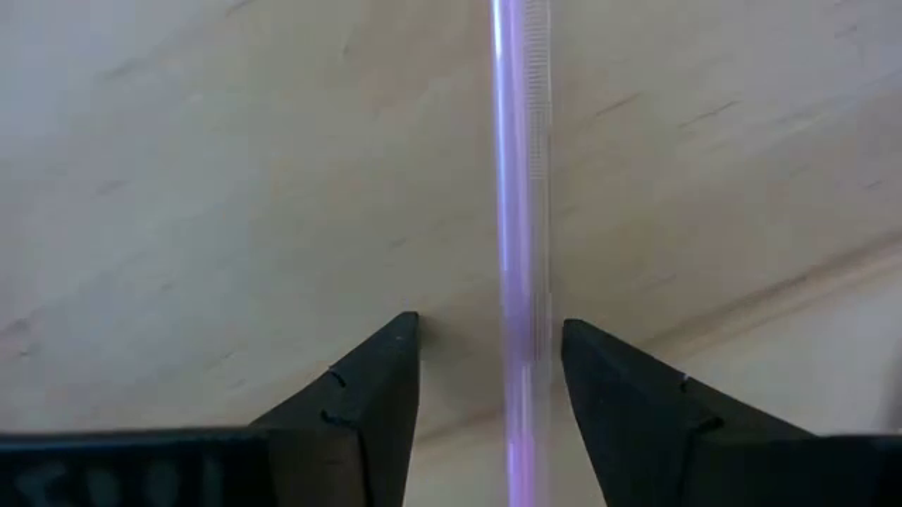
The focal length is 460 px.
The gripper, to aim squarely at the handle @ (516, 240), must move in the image up.
